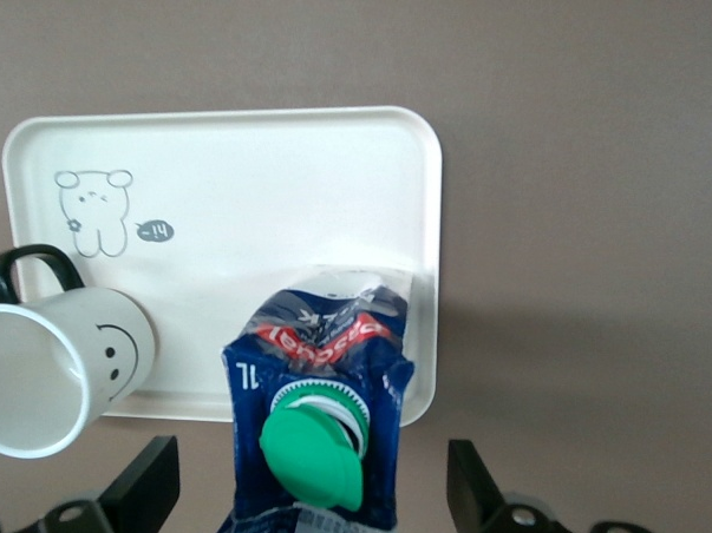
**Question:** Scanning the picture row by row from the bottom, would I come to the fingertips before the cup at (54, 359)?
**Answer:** Yes.

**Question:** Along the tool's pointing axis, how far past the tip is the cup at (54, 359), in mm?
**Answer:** 167 millimeters more.

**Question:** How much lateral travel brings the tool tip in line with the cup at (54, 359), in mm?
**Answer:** Approximately 201 millimeters to the left.

